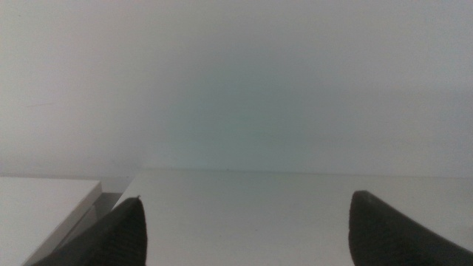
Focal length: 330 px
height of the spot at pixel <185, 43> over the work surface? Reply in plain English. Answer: It's 245 mm up.
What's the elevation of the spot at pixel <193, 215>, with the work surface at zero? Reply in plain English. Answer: It's 0 mm up.
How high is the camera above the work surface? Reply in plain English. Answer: The camera is at 283 mm.
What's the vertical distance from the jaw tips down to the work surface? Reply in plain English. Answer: The drop is 218 mm.
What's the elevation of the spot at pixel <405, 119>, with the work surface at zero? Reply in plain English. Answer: Its height is 118 mm.
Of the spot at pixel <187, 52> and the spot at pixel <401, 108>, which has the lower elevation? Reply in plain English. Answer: It's the spot at pixel <401, 108>.
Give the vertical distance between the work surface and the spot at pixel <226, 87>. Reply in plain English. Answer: Its height is 169 mm.
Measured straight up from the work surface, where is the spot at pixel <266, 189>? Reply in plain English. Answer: It's 0 mm up.
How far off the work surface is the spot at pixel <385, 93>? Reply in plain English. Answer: It's 165 mm up.
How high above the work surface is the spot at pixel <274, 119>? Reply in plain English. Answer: Its height is 111 mm.
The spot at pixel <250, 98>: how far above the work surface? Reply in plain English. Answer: It's 149 mm up.
